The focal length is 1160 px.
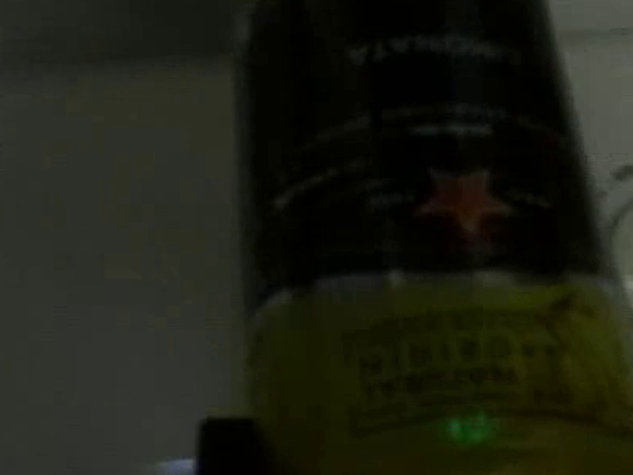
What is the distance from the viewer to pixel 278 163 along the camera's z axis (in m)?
0.167

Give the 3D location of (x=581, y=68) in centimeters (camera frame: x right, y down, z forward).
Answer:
(8.2, -5.2, 37.8)

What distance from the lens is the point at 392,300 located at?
0.146 metres

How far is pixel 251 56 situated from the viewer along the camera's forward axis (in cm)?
18.3

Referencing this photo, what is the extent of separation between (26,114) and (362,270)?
22.0cm

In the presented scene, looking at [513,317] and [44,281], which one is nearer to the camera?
[513,317]

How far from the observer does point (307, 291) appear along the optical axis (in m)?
0.152

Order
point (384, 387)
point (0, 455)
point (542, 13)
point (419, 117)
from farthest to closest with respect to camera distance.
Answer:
point (0, 455) → point (542, 13) → point (419, 117) → point (384, 387)

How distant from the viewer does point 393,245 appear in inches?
5.89

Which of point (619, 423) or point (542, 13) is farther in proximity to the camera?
point (542, 13)

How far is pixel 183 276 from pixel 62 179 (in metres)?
0.046

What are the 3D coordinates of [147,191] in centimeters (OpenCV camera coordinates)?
(-5.0, -1.3, 34.3)

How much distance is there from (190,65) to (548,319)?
0.233 meters

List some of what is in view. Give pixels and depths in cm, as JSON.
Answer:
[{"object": "dark label", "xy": [422, 194], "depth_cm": 15.3}]

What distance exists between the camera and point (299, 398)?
14.5 centimetres

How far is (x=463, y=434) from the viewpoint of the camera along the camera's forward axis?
0.441 feet

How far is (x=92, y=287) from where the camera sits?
0.331 metres
